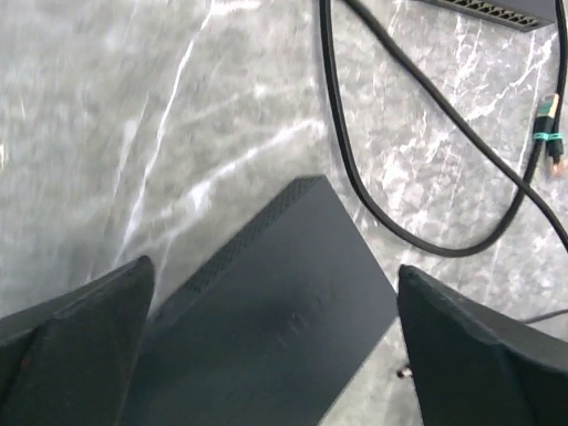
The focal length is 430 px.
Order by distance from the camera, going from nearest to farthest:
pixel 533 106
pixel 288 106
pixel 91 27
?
pixel 91 27 < pixel 288 106 < pixel 533 106

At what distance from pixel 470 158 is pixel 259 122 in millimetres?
191

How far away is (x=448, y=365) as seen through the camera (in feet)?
0.33

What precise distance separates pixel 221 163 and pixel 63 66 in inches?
3.15

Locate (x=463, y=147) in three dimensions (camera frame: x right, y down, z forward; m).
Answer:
(0.138, -0.050, 0.332)

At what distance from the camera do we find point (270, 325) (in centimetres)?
20.4

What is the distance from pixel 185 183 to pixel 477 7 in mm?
264

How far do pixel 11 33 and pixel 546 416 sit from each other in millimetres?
207

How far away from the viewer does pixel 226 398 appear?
0.628ft

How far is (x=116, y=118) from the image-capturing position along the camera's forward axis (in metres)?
0.19

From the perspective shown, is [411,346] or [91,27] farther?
[91,27]

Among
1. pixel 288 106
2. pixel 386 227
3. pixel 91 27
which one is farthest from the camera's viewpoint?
pixel 386 227

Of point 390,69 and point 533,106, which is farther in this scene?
point 533,106

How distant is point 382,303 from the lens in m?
0.25

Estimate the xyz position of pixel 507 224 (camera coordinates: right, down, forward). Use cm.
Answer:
(18.6, 0.9, 35.5)

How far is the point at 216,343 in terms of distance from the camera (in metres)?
0.19

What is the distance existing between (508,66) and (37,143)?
0.36 metres

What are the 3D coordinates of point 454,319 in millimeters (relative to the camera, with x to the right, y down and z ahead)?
(39, 24, 97)

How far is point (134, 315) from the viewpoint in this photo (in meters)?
0.13

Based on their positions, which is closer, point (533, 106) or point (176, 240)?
point (176, 240)

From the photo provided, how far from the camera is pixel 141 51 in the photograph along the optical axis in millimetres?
198

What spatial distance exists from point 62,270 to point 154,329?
0.04 metres

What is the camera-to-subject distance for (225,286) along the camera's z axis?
0.19m
